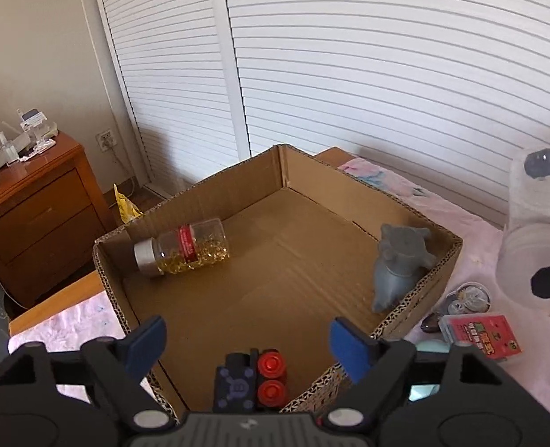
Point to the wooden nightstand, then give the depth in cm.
29,212, 81.0 centimetres

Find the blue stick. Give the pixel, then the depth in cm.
I can't spot any blue stick.

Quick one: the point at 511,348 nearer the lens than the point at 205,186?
yes

